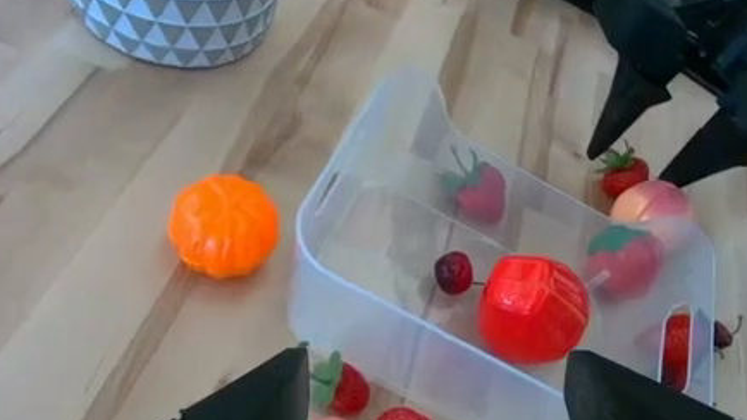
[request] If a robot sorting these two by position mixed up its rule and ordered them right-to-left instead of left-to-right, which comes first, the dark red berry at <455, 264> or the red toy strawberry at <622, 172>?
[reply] the red toy strawberry
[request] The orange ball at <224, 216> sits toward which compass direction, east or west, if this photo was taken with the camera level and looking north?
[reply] west
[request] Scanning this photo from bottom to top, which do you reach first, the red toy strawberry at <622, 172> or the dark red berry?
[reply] the dark red berry
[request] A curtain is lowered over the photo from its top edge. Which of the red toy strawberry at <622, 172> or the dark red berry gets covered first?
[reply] the red toy strawberry
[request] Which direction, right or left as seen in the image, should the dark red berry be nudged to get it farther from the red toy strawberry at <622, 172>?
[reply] left
